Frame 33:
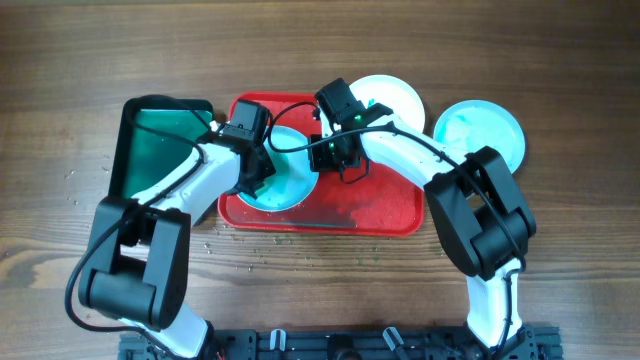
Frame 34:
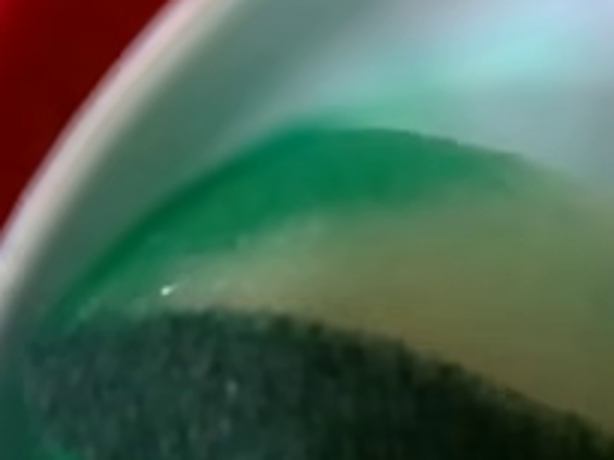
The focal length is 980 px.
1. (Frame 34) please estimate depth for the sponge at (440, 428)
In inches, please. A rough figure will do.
The estimated depth of the sponge at (440, 428) from the camera is 3 inches.
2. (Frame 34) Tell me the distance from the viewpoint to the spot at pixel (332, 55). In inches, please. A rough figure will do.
The estimated depth of the spot at pixel (332, 55) from the camera is 3 inches.
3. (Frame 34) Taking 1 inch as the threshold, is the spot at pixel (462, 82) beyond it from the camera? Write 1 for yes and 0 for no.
1
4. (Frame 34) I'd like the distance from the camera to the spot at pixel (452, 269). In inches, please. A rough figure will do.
The z-distance from the camera to the spot at pixel (452, 269) is 3 inches.
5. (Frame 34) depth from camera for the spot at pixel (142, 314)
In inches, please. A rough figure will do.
Measured from the camera, the spot at pixel (142, 314) is 3 inches away.
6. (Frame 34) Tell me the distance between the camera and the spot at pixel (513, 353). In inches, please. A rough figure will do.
From the lens, the spot at pixel (513, 353) is about 3 inches away.
